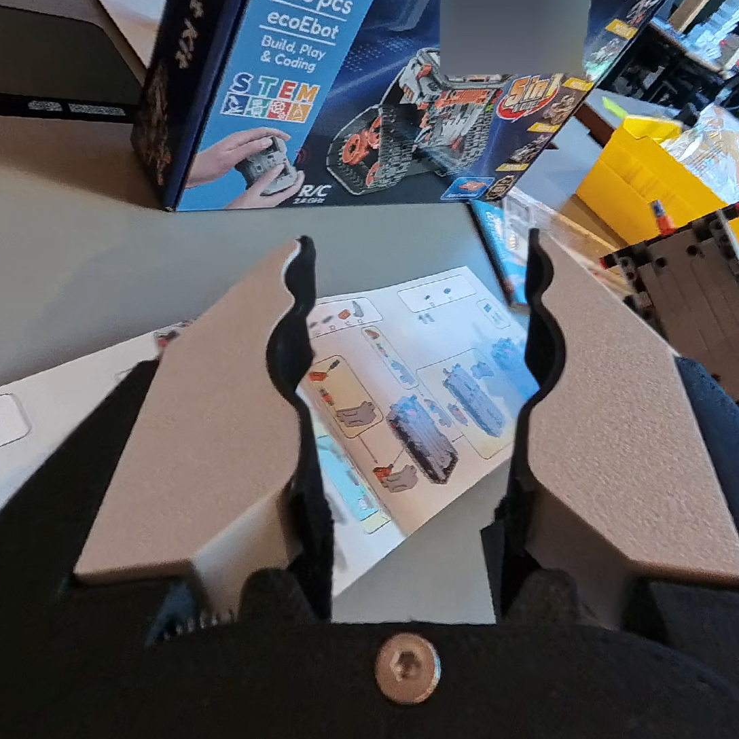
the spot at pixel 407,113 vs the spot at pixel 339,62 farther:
spot at pixel 407,113
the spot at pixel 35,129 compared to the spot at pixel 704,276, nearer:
spot at pixel 704,276
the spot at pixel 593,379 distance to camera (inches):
3.4
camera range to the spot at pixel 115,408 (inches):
3.5
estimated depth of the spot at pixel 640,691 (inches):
2.0
